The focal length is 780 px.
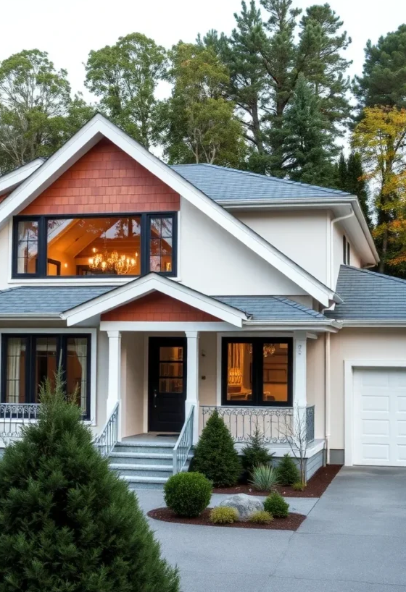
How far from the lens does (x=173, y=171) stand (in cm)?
1605

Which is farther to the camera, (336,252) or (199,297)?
(336,252)

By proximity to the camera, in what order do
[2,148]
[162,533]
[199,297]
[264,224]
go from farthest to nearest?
[2,148] > [264,224] > [199,297] > [162,533]

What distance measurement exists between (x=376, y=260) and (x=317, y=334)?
10.5 metres

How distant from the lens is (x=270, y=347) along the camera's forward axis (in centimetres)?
1596

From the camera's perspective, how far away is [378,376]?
16.7 m

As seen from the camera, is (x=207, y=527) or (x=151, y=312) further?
(x=151, y=312)

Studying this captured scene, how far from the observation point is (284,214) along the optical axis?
1714 cm

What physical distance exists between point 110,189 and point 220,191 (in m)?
2.54

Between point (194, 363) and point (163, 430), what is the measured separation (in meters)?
2.44

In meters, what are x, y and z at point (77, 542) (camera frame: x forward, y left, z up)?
(5.18, 0.84, -1.66)

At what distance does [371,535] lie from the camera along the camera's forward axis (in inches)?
396

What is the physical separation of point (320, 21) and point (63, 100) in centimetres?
1571

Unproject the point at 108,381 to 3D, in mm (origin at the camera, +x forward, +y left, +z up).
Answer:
(15751, 1926, -1734)

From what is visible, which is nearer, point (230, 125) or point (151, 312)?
point (151, 312)

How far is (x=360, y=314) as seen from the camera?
54.6 feet

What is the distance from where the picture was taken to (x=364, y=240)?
21406 millimetres

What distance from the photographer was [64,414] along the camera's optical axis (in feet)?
18.2

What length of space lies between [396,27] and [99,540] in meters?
42.8

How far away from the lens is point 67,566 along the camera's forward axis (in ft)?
16.5

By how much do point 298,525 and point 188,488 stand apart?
161 cm

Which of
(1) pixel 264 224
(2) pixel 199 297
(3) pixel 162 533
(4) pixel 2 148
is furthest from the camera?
(4) pixel 2 148

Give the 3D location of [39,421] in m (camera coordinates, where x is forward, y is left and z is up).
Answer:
(5.55, 1.18, -0.91)
